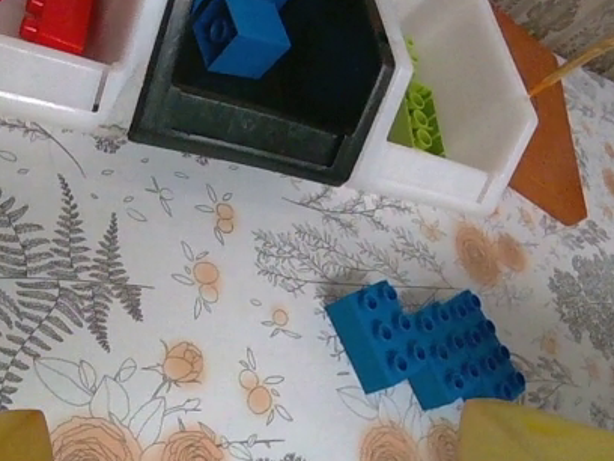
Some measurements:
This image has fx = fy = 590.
Give the depth of the spot at pixel column 480, row 401 relative to the camera. In centimetres, please. Number only. Answer: 9.1
Can you tell me whether the spot at pixel column 27, row 174 or the spot at pixel column 375, row 5 is closer to the camera? Answer: spot at pixel column 27, row 174
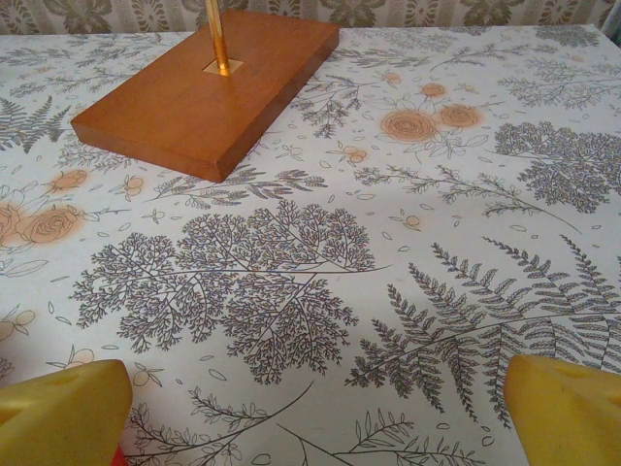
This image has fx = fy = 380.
Give the depth of the spot at pixel column 453, row 42 relative to the camera. In centimetres, please. Number only. Answer: 36.2
Can you tell me whether the spot at pixel column 425, row 389 or the spot at pixel column 401, row 274 is closer to the camera? Answer: spot at pixel column 425, row 389
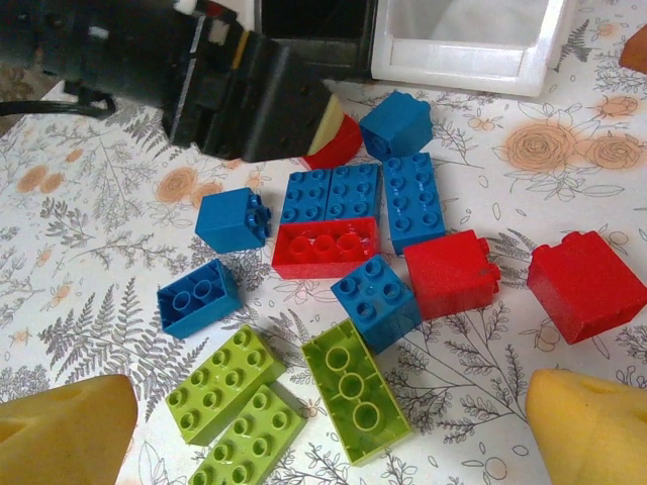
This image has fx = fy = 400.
Give the depth of the spot at pixel column 597, row 161 relative to the camera. In centimetres, please. Number only. Answer: 23.9
Can you tell me whether the spot at pixel column 505, row 184 or the spot at pixel column 325, row 28 is closer to the camera? Answer: spot at pixel column 505, row 184
